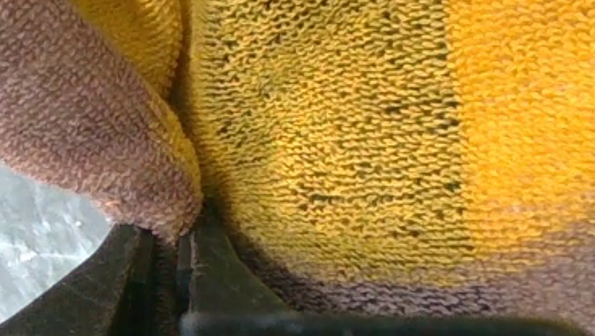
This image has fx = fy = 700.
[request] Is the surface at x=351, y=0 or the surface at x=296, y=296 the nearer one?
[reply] surface at x=351, y=0
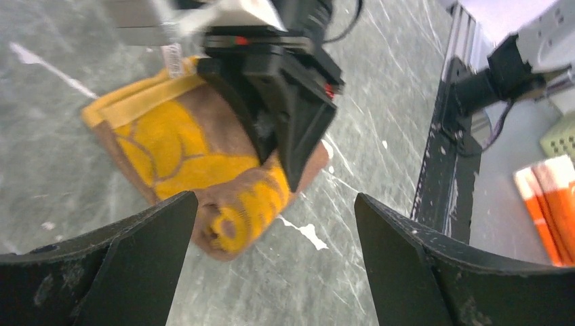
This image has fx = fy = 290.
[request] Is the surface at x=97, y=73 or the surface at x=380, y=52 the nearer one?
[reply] surface at x=97, y=73
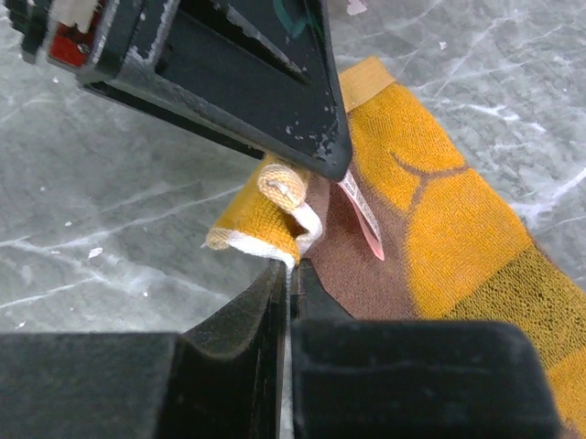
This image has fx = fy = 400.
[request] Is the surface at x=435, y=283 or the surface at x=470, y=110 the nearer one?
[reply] surface at x=435, y=283
